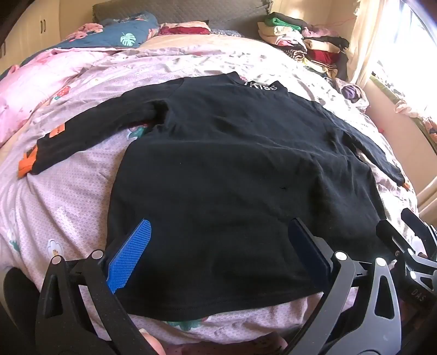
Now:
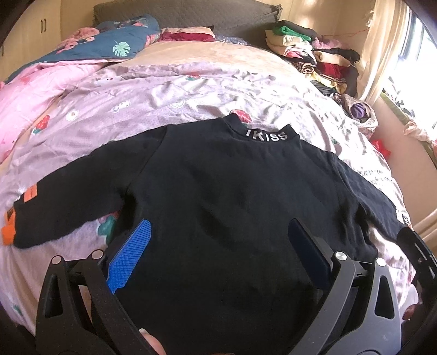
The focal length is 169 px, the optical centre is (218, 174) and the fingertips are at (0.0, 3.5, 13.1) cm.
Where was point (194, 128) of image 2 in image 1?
[204, 79]
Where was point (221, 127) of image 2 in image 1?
[225, 79]
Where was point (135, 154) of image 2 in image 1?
[160, 91]
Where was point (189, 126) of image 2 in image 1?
[201, 78]
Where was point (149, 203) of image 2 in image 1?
[176, 114]
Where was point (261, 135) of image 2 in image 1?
[256, 85]
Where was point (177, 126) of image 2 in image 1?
[192, 78]
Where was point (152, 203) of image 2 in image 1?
[177, 114]
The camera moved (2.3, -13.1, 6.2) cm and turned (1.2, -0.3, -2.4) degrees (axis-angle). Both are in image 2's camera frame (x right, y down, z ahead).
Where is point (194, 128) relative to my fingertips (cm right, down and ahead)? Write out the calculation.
In image 1: (204, 79)
Lens distortion: too large to triangulate
Depth ≈ 28.6 cm
Right of the camera ≈ -4.2 cm
Down from the camera ≈ -7.9 cm
Offset = (right, down, depth) − fingertips = (-4.2, -7.9, 28.6) − (0.0, 3.5, 13.1) = (-4.2, -11.4, 15.5) cm
Would closing now pinch that exact spot? no
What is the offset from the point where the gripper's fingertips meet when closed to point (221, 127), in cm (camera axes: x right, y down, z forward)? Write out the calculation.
In image 1: (225, 79)
Lens distortion: too large to triangulate
Depth ≈ 29.7 cm
Right of the camera = (x − centre x) × depth / focal length = (221 − 218) × 29.7 / 169 = 0.5 cm
Down from the camera = (y − centre y) × depth / focal length = (127 − 174) × 29.7 / 169 = -8.3 cm
Offset = (right, down, depth) − fingertips = (0.5, -8.3, 29.7) − (0.0, 3.5, 13.1) = (0.5, -11.8, 16.6) cm
Would closing now pinch that exact spot? no
